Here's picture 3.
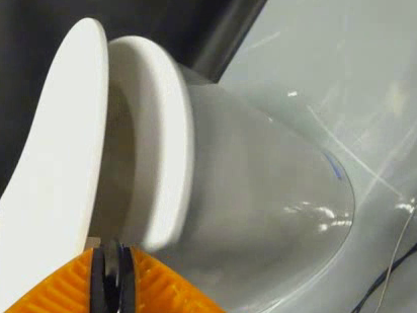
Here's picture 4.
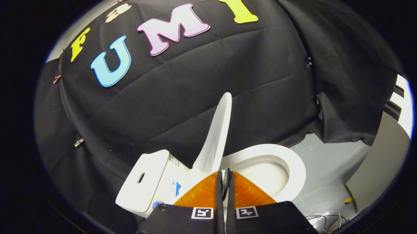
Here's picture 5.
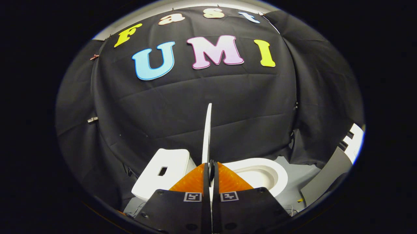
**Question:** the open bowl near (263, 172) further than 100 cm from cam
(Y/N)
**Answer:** N.

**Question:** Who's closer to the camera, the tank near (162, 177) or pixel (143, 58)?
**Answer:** That's the tank near (162, 177).

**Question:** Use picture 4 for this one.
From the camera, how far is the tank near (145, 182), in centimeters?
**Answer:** Close to 36.6 cm.

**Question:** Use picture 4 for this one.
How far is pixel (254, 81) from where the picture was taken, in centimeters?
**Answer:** 68.4 cm.

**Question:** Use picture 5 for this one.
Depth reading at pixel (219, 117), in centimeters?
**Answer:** Roughly 73.3 cm.

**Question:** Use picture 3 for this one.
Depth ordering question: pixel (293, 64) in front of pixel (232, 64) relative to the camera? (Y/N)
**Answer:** Y.

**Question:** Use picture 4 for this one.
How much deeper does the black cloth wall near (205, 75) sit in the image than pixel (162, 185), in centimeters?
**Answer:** Just about 28.9 cm.

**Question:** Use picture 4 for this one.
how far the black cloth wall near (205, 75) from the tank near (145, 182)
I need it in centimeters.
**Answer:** Around 62.5 cm, point to point.

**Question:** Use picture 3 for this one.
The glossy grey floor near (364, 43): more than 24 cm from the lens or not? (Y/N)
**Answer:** Y.

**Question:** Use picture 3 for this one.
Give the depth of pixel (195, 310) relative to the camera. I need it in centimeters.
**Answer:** 9.9 cm from the camera.

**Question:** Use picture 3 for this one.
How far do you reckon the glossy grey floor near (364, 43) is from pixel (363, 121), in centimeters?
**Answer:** Around 18.5 cm, point to point.

